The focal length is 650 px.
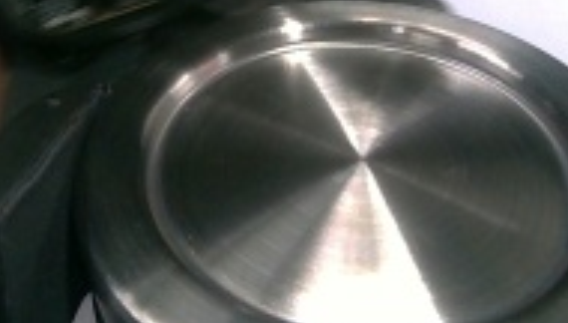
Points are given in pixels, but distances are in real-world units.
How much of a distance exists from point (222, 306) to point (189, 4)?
6.4cm

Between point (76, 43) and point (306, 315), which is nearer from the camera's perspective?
point (306, 315)

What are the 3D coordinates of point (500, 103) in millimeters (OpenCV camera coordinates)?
(28, -8, 83)

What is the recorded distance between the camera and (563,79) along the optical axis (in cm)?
8.4

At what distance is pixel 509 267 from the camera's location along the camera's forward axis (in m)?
0.068

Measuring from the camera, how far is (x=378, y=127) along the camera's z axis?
0.080 meters

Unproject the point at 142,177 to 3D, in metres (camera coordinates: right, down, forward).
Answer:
(-0.016, 0.002, 0.074)

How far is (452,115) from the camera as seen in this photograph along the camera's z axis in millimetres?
81

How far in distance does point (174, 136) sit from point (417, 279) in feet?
0.106

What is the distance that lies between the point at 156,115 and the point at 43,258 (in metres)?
0.021

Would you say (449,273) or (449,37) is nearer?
(449,273)

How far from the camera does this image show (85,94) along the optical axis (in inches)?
3.31

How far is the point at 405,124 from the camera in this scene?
3.15 inches

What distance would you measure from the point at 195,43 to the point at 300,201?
27 millimetres

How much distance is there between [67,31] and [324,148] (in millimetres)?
51

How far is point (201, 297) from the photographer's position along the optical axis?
6.5cm

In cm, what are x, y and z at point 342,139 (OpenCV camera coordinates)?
(0.7, -0.3, 7.8)

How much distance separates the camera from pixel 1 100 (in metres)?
0.112

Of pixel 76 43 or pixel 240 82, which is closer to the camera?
pixel 240 82

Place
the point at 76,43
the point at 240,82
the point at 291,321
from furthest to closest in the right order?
the point at 76,43
the point at 240,82
the point at 291,321

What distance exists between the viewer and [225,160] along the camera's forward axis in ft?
0.251

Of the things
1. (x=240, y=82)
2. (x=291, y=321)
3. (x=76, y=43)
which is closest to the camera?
(x=291, y=321)
